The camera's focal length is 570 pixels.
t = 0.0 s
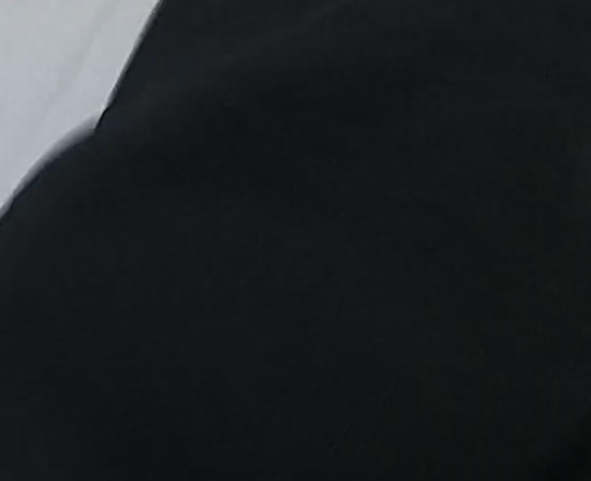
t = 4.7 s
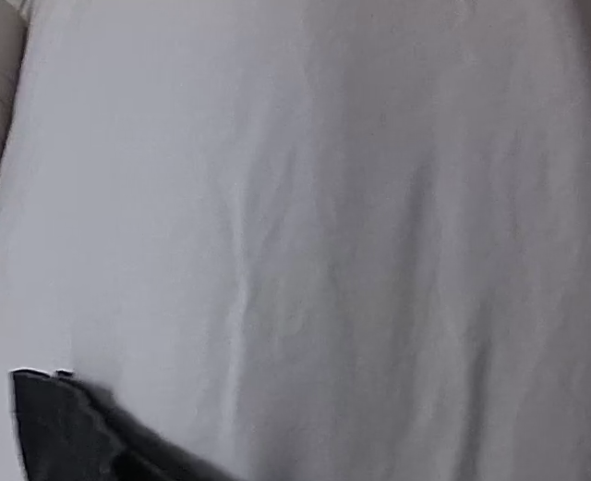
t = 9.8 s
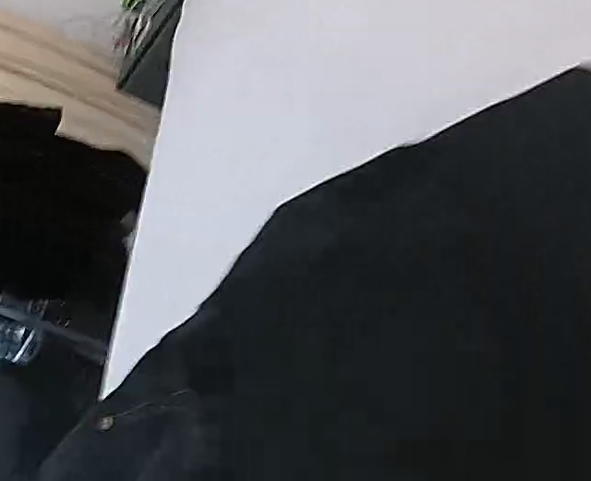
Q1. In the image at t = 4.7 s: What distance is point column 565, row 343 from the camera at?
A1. 102 millimeters

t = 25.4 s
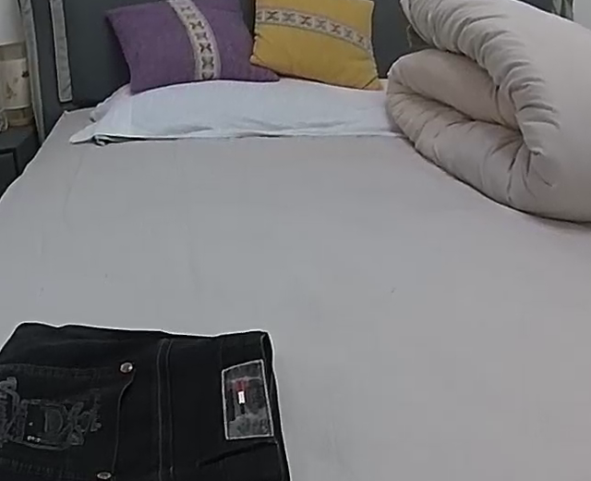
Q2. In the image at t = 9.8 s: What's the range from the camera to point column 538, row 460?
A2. 159 millimeters

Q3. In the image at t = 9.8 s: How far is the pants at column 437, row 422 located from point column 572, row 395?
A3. 51 millimeters

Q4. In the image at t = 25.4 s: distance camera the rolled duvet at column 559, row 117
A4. 1173 millimeters

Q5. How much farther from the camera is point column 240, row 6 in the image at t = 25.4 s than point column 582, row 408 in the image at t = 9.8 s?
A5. 2501 millimeters

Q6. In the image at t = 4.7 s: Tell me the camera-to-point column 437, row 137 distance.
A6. 141 millimeters

